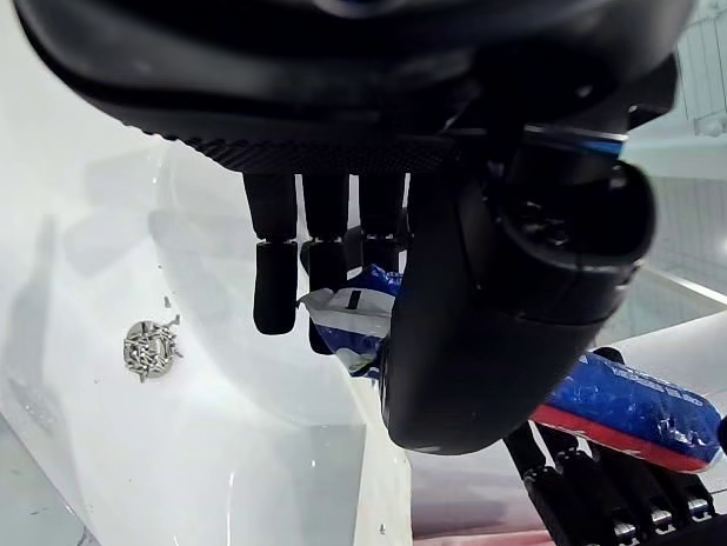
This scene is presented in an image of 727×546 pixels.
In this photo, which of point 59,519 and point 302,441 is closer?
point 59,519

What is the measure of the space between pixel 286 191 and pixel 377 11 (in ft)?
0.304

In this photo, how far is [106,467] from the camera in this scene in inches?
11.16

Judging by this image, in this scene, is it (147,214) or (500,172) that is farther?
(147,214)

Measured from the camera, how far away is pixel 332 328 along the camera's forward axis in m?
0.128

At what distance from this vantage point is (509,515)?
0.616 m

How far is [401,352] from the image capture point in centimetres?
7.2

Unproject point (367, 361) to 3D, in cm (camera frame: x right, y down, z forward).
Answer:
(0.2, 3.1, 12.1)

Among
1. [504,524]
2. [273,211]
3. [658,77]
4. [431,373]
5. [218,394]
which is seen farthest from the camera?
[504,524]

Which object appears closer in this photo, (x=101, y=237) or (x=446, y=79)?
(x=446, y=79)

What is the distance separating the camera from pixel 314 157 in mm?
73

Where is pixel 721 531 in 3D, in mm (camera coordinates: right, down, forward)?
(156, 113, 138)

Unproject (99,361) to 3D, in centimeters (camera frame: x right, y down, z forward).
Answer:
(-23.0, 7.9, 32.3)

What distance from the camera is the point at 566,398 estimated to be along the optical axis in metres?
0.113

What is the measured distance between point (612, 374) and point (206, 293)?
422 mm

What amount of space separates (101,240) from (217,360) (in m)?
0.176

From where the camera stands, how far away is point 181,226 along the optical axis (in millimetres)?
431

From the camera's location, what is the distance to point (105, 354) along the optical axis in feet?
1.085

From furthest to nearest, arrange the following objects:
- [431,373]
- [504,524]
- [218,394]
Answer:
[504,524]
[218,394]
[431,373]

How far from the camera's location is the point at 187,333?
42.7cm

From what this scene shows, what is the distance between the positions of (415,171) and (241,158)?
37 mm

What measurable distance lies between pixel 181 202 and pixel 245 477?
314 mm

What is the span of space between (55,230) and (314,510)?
0.348 meters
